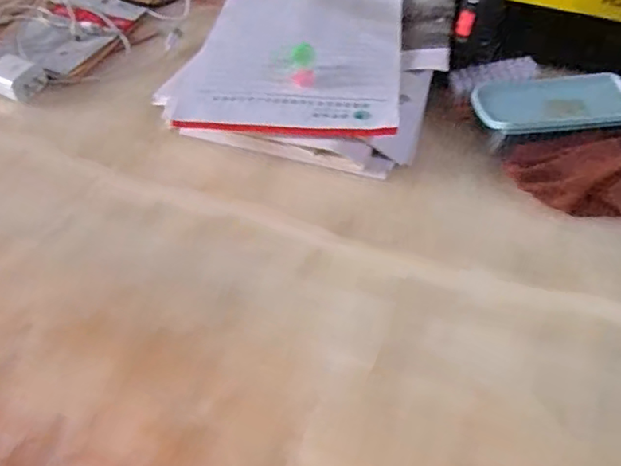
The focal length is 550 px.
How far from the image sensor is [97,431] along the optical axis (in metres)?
0.31

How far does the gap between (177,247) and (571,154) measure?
1.045 ft

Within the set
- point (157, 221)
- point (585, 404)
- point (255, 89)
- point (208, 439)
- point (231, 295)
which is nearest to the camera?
point (208, 439)

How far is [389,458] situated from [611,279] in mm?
210

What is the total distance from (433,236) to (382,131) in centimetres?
9.2

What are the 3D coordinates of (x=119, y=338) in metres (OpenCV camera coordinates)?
(-0.129, 0.071, 0.353)

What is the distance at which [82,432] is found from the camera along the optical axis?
308 millimetres

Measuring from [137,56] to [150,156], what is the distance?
17.0 centimetres

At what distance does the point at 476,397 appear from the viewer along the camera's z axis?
345 mm

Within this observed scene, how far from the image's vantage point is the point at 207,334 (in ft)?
1.19

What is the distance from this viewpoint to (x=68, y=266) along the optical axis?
0.39 meters

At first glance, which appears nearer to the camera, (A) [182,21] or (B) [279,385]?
(B) [279,385]

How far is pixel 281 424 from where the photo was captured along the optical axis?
324 mm

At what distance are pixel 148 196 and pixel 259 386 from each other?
204mm

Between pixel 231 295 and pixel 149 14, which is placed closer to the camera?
pixel 231 295

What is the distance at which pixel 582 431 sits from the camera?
33.7 cm

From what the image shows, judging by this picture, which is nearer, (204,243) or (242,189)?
(204,243)

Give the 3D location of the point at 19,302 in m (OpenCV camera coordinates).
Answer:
(-0.208, 0.049, 0.365)

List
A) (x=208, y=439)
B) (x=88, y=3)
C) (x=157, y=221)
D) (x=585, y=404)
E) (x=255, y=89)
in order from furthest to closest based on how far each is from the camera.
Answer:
(x=88, y=3), (x=255, y=89), (x=157, y=221), (x=585, y=404), (x=208, y=439)

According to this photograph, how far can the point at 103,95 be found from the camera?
55.5 cm

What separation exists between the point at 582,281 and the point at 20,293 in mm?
395

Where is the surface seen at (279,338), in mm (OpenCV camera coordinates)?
(-22, 71, 366)

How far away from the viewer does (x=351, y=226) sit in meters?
0.44
